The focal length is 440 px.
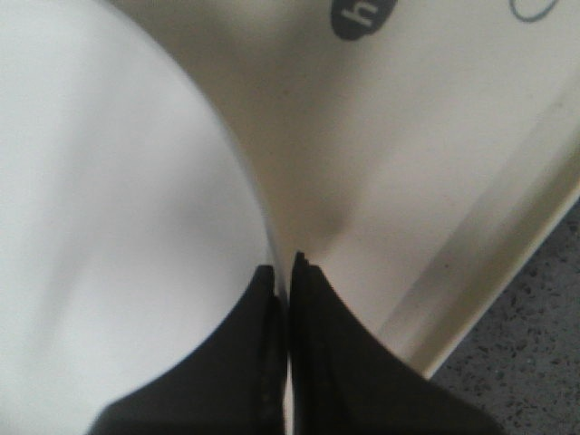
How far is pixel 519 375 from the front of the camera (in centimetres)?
15.2

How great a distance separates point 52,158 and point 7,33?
4.3cm

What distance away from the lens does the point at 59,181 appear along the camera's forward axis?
0.535 feet

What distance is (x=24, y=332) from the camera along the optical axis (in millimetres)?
179

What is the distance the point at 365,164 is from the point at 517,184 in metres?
0.047

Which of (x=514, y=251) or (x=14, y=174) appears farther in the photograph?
(x=14, y=174)

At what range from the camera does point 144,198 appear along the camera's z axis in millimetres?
157

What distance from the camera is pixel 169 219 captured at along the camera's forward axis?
0.156m

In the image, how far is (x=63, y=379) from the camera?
0.581 ft

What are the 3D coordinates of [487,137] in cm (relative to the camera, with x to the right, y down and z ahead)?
(6.2, -1.9, 14.0)

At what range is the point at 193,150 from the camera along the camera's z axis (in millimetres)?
147

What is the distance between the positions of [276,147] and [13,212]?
0.104 meters

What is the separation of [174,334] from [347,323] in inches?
3.76

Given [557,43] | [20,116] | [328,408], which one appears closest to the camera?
[328,408]

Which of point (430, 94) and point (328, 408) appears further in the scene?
point (430, 94)

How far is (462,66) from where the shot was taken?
0.138 meters

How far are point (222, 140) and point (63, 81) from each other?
0.058m

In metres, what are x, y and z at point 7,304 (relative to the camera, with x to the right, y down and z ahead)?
(-0.112, 0.042, 0.178)

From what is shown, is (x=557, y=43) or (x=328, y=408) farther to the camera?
(x=557, y=43)

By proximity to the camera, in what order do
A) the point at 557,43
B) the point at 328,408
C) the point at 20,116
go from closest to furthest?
the point at 328,408, the point at 557,43, the point at 20,116

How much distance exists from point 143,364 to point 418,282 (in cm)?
10.5

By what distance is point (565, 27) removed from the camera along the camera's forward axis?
0.132m

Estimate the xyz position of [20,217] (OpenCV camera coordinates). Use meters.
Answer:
(-0.102, 0.008, 0.169)
